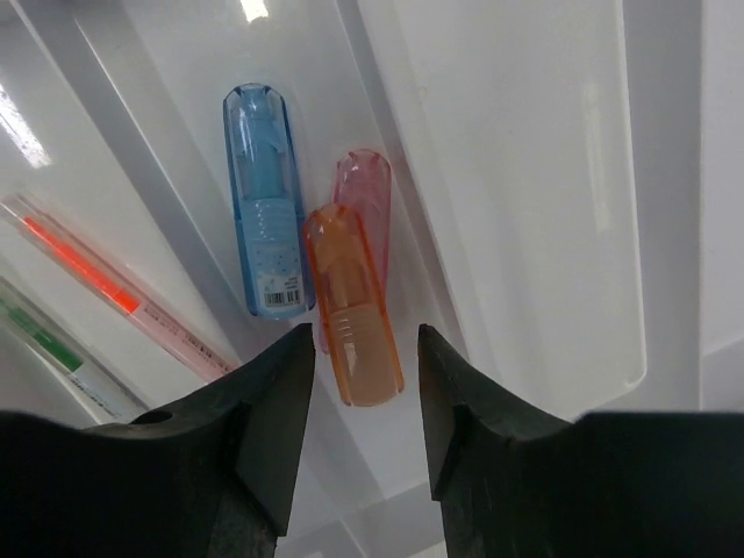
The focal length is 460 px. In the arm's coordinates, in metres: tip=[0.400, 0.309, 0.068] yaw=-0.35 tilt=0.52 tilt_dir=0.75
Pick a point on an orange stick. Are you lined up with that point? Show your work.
Orange stick: at (352, 314)
Where the gripper would land: (351, 304)
Error right in the image ≈ 0.000 m
Error up in the image ≈ -0.004 m
Image right, in the arm's axes = (cos(yaw), sin(yaw)) = (cos(-0.35), sin(-0.35)) = (0.939, -0.343)
Image up, in the arm's axes = (-sin(yaw), cos(yaw)) = (0.343, 0.939)
Move = error right · image right + error up · image up = 0.000 · (0.939, -0.343) + (-0.004) · (0.343, 0.939) = (-0.001, -0.004) m
Goal = tip + move = (0.400, 0.309) + (-0.001, -0.004) = (0.399, 0.305) m
Distance to move = √((-0.001)² + (-0.004)²) = 0.004 m
Lined up (within 0.02 m)? 0.004 < 0.02, so yes
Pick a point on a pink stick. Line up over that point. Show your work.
Pink stick: at (363, 186)
Where the gripper would land: (351, 304)
Error right in the image ≈ 0.007 m
Error up in the image ≈ 0.041 m
Image right, in the arm's axes = (cos(yaw), sin(yaw)) = (cos(-0.35), sin(-0.35)) = (0.939, -0.343)
Image up, in the arm's axes = (-sin(yaw), cos(yaw)) = (0.343, 0.939)
Move = error right · image right + error up · image up = 0.007 · (0.939, -0.343) + 0.041 · (0.343, 0.939) = (0.021, 0.036) m
Goal = tip + move = (0.400, 0.309) + (0.021, 0.036) = (0.421, 0.345) m
Distance to move = √(0.021² + 0.036²) = 0.042 m
Lined up before moving (within 0.02 m)? 0.042 ≥ 0.02, so no
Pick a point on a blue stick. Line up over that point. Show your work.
Blue stick: at (265, 209)
Where the gripper would land: (351, 304)
Error right in the image ≈ -0.028 m
Error up in the image ≈ 0.035 m
Image right, in the arm's axes = (cos(yaw), sin(yaw)) = (cos(-0.35), sin(-0.35)) = (0.939, -0.343)
Image up, in the arm's axes = (-sin(yaw), cos(yaw)) = (0.343, 0.939)
Move = error right · image right + error up · image up = -0.028 · (0.939, -0.343) + 0.035 · (0.343, 0.939) = (-0.014, 0.042) m
Goal = tip + move = (0.400, 0.309) + (-0.014, 0.042) = (0.386, 0.351) m
Distance to move = √((-0.014)² + 0.042²) = 0.044 m
Lined up before moving (within 0.02 m)? 0.044 ≥ 0.02, so no
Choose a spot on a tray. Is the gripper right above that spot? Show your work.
Tray: at (523, 174)
Where the gripper would land: (351, 304)
Error right in the image ≈ 0.077 m
Error up in the image ≈ 0.041 m
Image right, in the arm's axes = (cos(yaw), sin(yaw)) = (cos(-0.35), sin(-0.35)) = (0.939, -0.343)
Image up, in the arm's axes = (-sin(yaw), cos(yaw)) = (0.343, 0.939)
Move = error right · image right + error up · image up = 0.077 · (0.939, -0.343) + 0.041 · (0.343, 0.939) = (0.086, 0.012) m
Goal = tip + move = (0.400, 0.309) + (0.086, 0.012) = (0.486, 0.321) m
Distance to move = √(0.086² + 0.012²) = 0.087 m
Lined up (within 0.02 m)? 0.087 ≥ 0.02, so no
